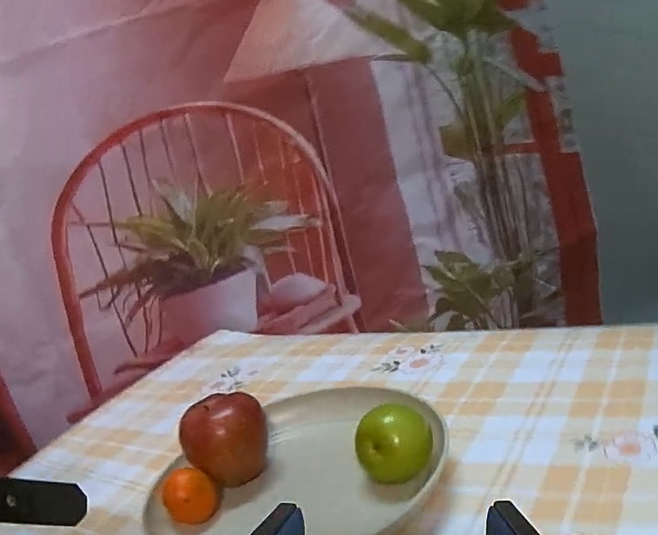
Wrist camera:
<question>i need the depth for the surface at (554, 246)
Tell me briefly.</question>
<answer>100.8 centimetres, roughly.</answer>
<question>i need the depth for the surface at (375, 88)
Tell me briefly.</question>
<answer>86.7 centimetres, roughly.</answer>
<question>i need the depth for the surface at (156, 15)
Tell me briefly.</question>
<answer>73.4 centimetres, roughly.</answer>
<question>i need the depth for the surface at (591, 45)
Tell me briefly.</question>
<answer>134.1 centimetres, roughly.</answer>
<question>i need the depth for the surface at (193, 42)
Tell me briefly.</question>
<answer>75.9 centimetres, roughly.</answer>
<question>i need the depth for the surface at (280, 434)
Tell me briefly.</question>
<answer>41.3 centimetres, roughly.</answer>
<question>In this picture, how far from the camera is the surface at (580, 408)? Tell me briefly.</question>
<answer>That's 35.2 centimetres.</answer>
